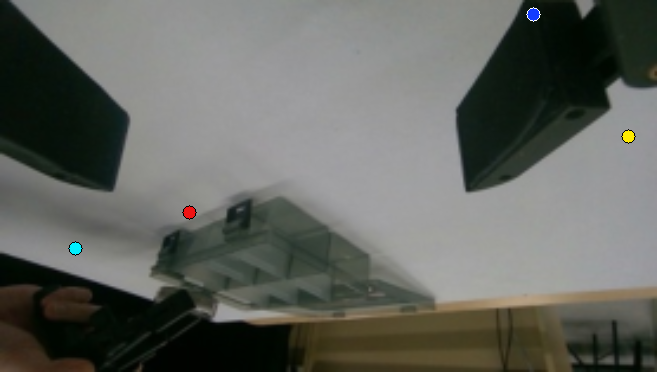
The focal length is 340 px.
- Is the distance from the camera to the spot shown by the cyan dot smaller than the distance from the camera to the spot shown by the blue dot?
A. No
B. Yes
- A.
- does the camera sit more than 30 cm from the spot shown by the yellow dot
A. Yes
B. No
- B.
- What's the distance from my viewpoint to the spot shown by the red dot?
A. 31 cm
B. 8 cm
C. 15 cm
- A.
